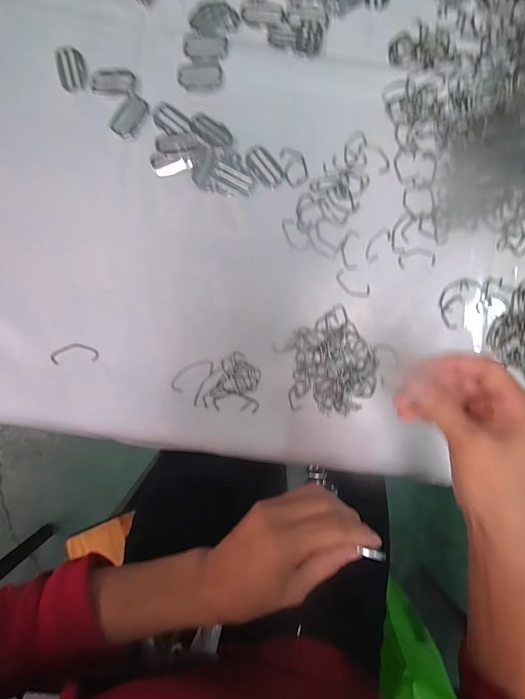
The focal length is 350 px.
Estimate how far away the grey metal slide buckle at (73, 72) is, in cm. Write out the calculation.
Endpoints: (66, 46), (75, 92)
Real size ≈ 4.8 cm
Size in pixels = sqrt((75 - 66)^2 + (92 - 46)^2) = 47 px
Distance = focal length * real size / size in pixels = 350 * 4.8 / 47 = 35.7 cm
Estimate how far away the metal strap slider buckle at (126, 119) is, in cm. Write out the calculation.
Endpoints: (142, 98), (117, 135)
Real size ≈ 4.5 cm
Size in pixels = sqrt((142 - 117)^2 + (135 - 98)^2) = 45 px
Distance = focal length * real size / size in pixels = 350 * 4.5 / 45 = 35.0 cm
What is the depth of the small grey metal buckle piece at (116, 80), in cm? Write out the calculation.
Endpoints: (91, 82), (137, 82)
Real size ≈ 4.7 cm
Size in pixels = 137 - 91 = 46 px
Distance = focal length * real size / size in pixels = 350 * 4.7 / 46 = 35.8 cm
